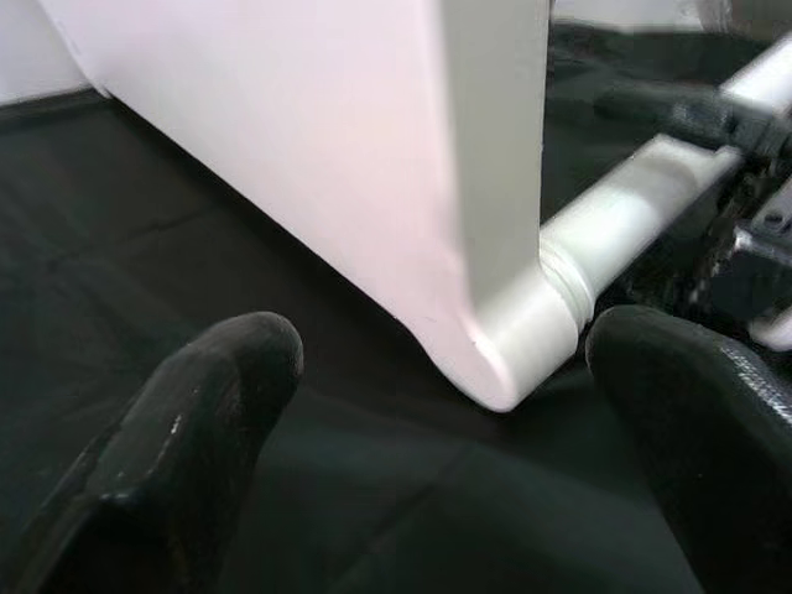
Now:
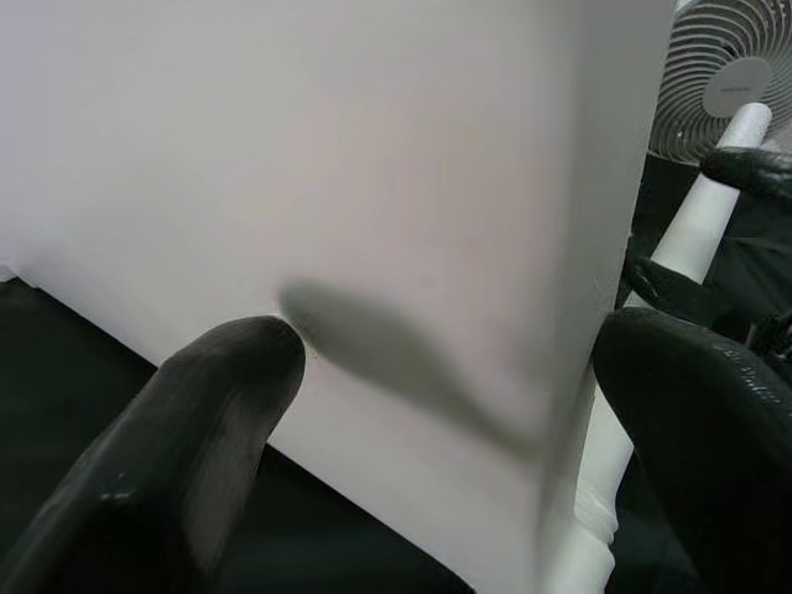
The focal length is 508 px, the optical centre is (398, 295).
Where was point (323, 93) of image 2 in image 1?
out of view
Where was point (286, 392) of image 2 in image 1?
on the gripper
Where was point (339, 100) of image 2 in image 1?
out of view
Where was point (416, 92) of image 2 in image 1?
out of view
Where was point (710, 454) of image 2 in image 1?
on the gripper
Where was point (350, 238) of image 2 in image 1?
out of view
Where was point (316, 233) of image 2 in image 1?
out of view
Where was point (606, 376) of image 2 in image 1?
on the gripper
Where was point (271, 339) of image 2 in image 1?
on the gripper
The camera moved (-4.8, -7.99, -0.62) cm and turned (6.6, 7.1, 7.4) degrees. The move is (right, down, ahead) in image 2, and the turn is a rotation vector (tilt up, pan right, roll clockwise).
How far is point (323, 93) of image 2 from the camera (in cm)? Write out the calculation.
In image 1: out of view, so can't triangulate
Estimated depth: about 6.7 cm
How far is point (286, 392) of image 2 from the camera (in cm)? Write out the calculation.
In image 1: it moves with the camera, so can't triangulate
Estimated depth: about 8.4 cm
